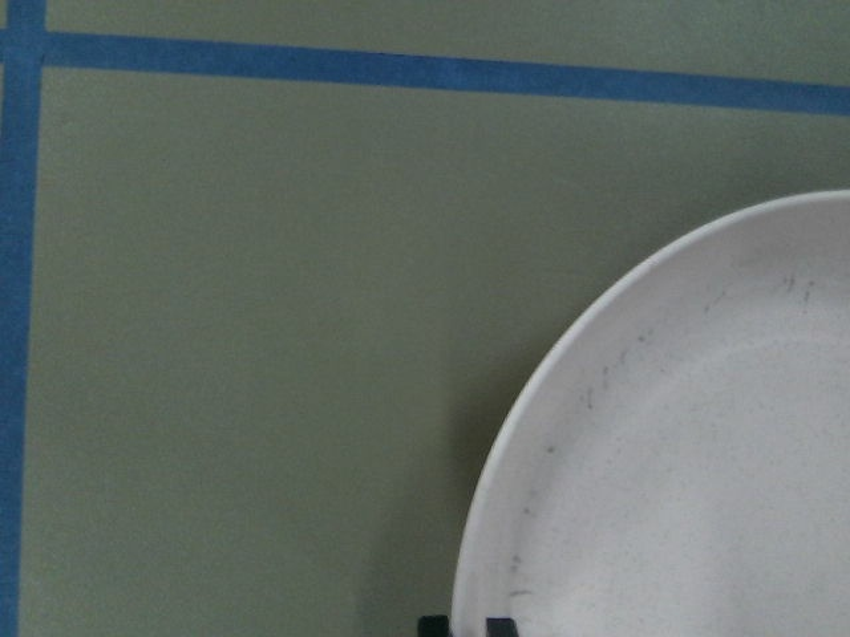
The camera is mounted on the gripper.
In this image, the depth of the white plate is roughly 0.180 m.
